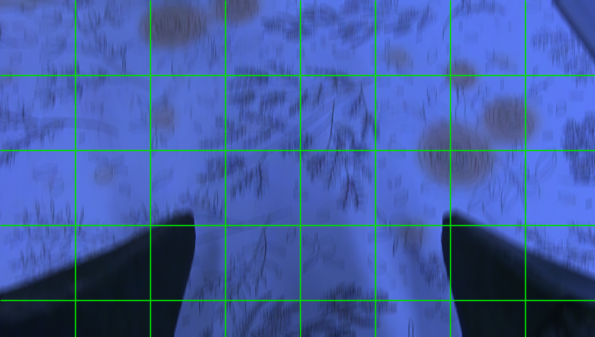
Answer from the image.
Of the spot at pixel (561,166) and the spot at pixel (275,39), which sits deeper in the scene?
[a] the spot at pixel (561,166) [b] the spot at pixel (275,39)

[b] the spot at pixel (275,39)

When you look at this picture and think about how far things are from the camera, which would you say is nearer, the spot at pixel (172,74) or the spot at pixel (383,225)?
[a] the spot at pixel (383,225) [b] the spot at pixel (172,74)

[a] the spot at pixel (383,225)

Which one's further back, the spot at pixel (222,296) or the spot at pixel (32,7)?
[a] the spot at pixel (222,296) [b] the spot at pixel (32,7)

[b] the spot at pixel (32,7)

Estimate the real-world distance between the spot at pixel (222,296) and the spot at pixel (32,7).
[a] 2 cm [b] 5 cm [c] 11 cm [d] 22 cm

[d] 22 cm

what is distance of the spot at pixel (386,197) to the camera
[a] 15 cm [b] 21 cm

[b] 21 cm

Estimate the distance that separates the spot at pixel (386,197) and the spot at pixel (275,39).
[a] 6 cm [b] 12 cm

[b] 12 cm

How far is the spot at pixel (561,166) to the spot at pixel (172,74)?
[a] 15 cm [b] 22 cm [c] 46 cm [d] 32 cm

[b] 22 cm

